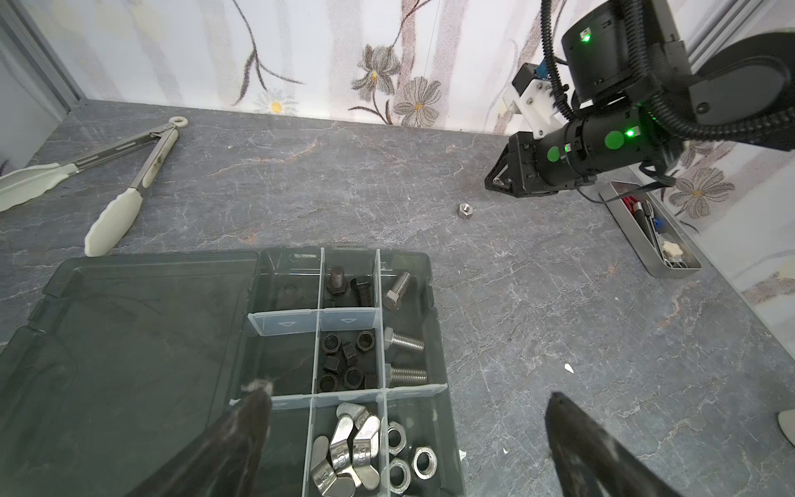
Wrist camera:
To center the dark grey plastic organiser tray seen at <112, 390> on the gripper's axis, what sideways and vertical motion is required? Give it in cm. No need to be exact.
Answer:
Left by 27 cm; down by 14 cm.
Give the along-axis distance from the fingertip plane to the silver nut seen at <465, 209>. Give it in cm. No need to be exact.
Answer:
Approx. 39 cm.
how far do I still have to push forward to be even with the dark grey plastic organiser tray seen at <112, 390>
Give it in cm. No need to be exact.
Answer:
Approx. 12 cm.
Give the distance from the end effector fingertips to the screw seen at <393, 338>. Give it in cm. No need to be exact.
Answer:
Approx. 23 cm.
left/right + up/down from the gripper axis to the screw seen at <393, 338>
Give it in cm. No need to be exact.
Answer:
Left by 1 cm; down by 14 cm.
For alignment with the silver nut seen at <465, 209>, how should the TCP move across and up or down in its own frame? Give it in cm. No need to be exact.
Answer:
Right by 11 cm; down by 8 cm.
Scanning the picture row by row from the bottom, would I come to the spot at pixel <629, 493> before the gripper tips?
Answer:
Yes.
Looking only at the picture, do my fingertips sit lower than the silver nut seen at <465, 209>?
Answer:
Yes.
